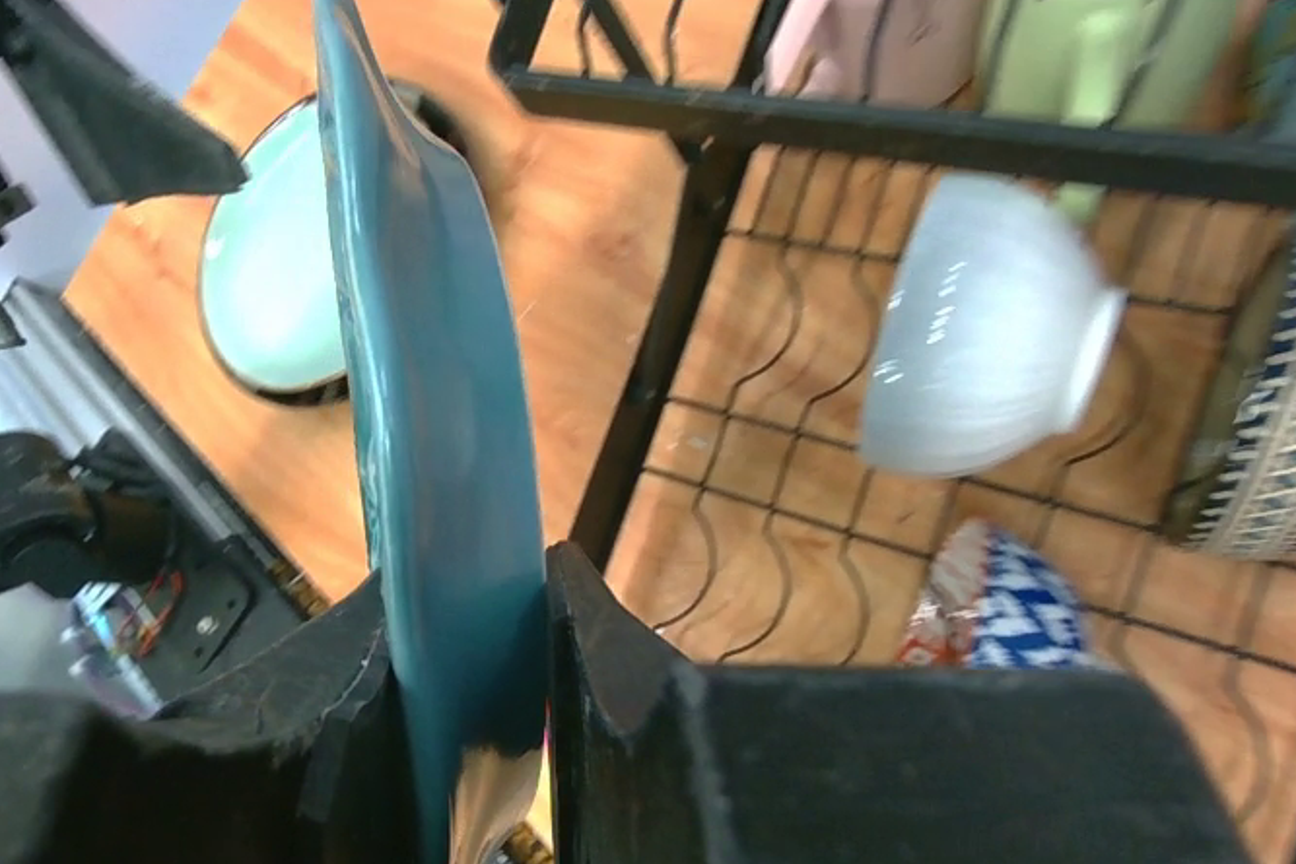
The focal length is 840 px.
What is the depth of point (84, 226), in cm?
71.9
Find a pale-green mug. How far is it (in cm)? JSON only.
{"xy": [1094, 53], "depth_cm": 27.9}
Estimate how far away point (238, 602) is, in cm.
53.7
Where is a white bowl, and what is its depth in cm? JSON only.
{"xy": [1001, 311], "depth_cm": 26.9}
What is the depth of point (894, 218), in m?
0.407
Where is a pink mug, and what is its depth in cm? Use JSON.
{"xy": [871, 43], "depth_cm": 34.5}
